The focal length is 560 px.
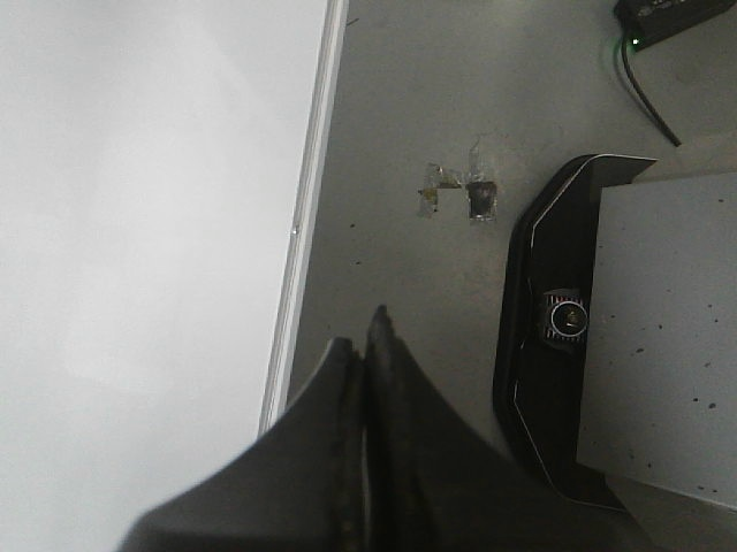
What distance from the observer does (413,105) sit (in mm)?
1032

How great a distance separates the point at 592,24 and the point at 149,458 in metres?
1.05

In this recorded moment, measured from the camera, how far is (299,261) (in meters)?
0.34

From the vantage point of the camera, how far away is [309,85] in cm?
33.0

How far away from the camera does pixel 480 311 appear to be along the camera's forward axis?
3.229 feet

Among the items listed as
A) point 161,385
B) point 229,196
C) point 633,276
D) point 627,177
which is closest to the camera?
point 161,385

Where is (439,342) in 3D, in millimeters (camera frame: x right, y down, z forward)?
(121, 160, 982)

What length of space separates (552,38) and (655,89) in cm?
20.4

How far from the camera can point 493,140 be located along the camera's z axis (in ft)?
3.34

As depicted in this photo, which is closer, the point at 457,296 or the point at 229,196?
the point at 229,196

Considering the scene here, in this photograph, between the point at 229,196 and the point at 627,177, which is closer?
the point at 229,196

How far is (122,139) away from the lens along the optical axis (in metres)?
0.26

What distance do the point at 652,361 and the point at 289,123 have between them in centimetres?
53.3

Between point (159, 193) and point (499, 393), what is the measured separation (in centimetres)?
79.7

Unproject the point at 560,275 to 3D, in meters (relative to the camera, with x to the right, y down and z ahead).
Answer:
(0.295, 0.039, 0.876)

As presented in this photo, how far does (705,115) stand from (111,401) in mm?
1069

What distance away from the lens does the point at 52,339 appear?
24.5 cm

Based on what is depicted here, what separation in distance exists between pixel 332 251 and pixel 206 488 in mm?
945

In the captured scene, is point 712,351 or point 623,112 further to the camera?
point 623,112

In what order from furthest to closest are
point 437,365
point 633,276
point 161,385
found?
point 437,365, point 633,276, point 161,385

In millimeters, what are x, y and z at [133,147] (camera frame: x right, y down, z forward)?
(-108, -47, 258)

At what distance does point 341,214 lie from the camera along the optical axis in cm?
101.5

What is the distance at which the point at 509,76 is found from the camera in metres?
1.03
